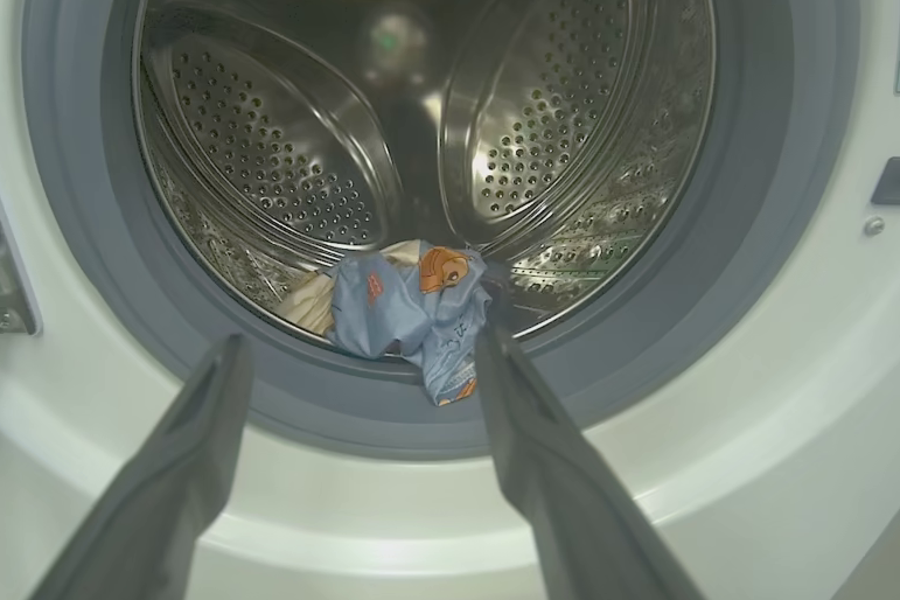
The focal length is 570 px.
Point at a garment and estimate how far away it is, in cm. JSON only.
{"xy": [407, 295], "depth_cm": 34.2}
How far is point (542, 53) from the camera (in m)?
0.54
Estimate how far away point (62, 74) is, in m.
0.20
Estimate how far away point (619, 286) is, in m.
0.33
